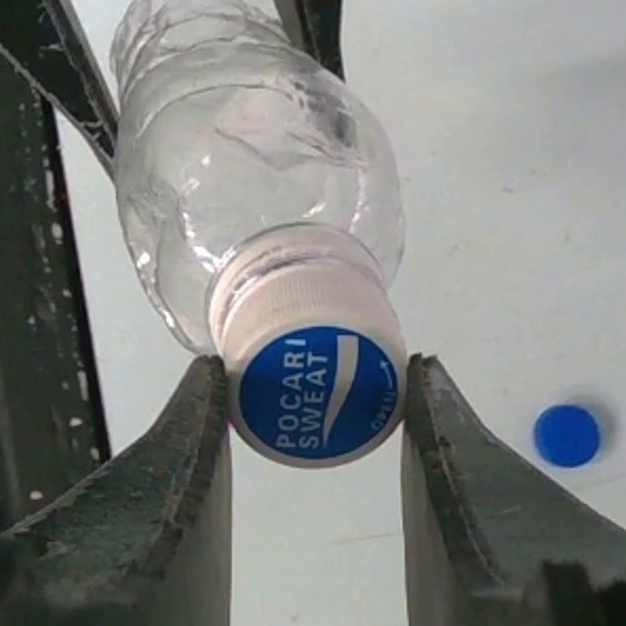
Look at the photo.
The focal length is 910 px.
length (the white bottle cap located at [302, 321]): 3.9cm
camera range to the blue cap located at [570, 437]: 43.0cm
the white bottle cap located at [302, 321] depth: 13.2cm
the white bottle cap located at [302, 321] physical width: 2.7cm
